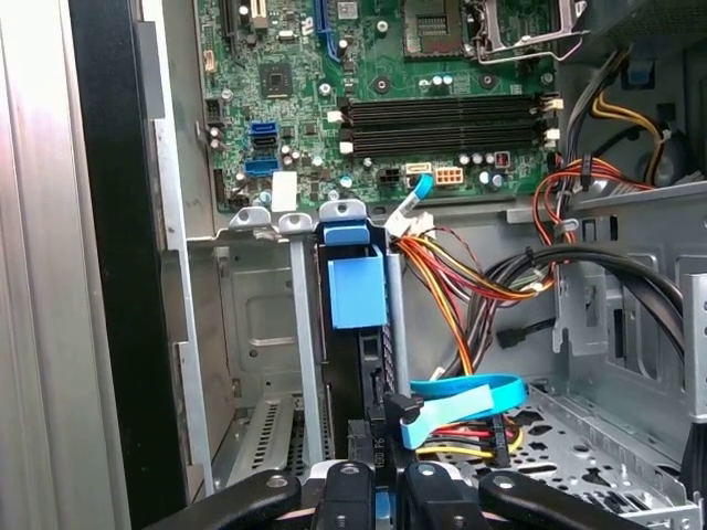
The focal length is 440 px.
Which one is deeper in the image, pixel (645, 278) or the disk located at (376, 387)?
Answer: pixel (645, 278)
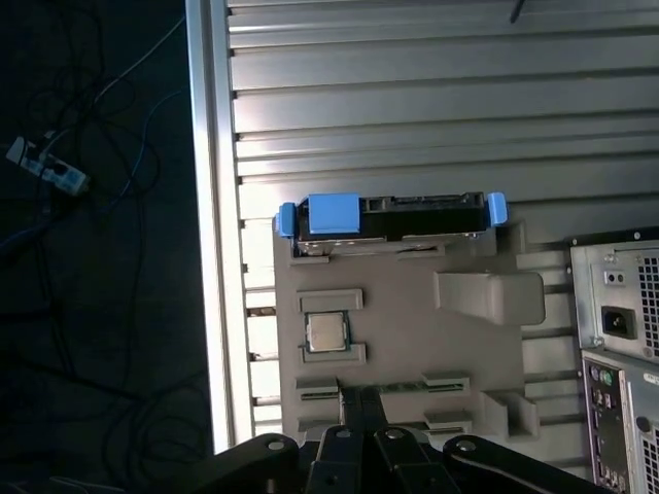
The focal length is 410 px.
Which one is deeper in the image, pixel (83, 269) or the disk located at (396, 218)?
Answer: pixel (83, 269)
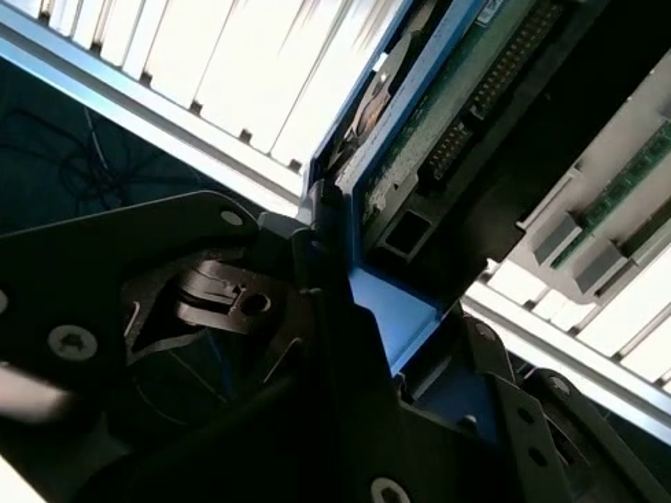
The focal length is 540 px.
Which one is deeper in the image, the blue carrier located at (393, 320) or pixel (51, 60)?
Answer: pixel (51, 60)
